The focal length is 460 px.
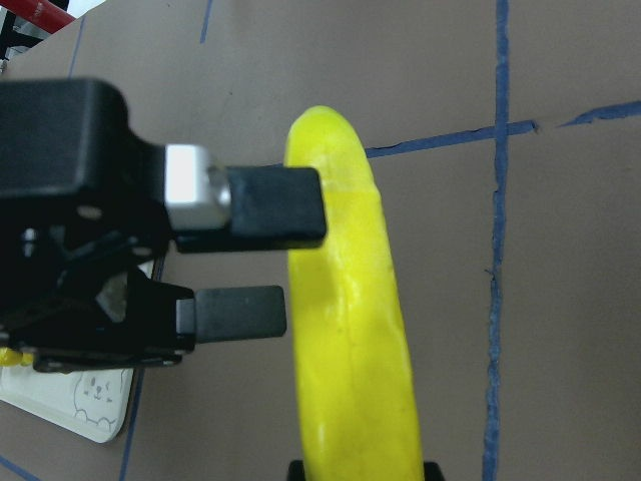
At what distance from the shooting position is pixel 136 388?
54.1 cm

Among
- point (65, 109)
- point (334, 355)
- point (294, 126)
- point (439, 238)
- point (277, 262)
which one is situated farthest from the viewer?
point (277, 262)

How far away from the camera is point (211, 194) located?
0.414 feet

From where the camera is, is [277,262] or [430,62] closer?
[430,62]

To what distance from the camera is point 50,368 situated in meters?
0.198

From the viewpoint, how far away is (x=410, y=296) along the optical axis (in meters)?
0.368

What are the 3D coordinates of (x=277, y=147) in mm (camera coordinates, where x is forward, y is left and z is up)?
(498, 47, 98)

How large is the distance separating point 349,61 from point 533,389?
340 mm

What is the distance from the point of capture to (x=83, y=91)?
0.113 m

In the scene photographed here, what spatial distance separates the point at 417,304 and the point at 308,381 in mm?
243

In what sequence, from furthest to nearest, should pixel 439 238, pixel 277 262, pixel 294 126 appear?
pixel 277 262, pixel 439 238, pixel 294 126

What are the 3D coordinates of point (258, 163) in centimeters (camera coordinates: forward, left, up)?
(50.9, 6.9, 8.3)

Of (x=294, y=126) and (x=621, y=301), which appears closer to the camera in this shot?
(x=294, y=126)

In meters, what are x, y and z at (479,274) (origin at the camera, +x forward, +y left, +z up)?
(0.340, -0.116, -0.026)

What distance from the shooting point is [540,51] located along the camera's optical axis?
0.352 meters

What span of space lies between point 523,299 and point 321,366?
23.2 cm

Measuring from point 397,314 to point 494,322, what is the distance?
21.4 cm

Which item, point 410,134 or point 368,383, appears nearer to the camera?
point 368,383

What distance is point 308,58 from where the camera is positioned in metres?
0.502

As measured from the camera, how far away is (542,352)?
30.4 cm

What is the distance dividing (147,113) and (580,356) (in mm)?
623

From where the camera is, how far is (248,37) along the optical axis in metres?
0.574

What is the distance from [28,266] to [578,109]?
0.343 metres
